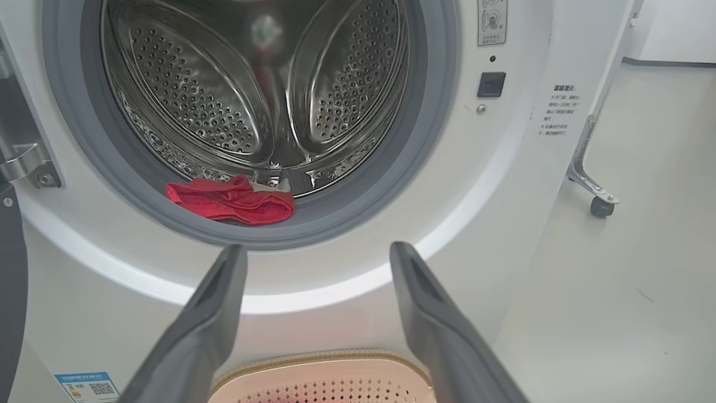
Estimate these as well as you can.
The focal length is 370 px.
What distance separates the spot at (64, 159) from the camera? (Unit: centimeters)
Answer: ~28.0 cm
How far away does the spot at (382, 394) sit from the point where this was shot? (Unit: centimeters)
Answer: ~46.9 cm
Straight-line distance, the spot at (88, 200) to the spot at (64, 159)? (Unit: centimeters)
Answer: ~4.1 cm
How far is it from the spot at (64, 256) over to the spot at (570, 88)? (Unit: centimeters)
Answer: ~47.4 cm
